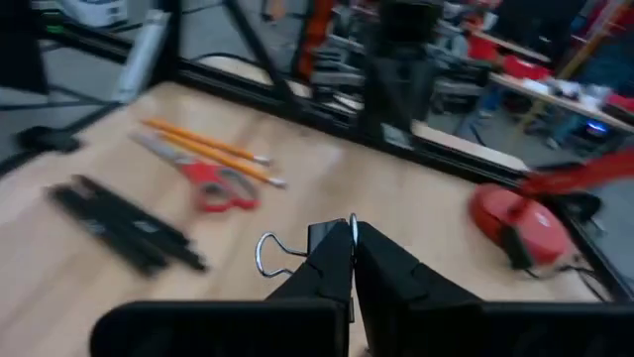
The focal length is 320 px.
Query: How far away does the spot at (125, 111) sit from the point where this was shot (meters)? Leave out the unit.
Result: 0.445
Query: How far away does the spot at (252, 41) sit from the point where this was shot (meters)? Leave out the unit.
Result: 0.517
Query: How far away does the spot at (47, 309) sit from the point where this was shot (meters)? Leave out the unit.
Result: 0.230
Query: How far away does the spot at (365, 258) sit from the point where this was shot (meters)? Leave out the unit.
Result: 0.081
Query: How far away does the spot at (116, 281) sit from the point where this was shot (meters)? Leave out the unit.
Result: 0.261
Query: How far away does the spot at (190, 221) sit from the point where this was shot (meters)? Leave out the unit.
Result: 0.330
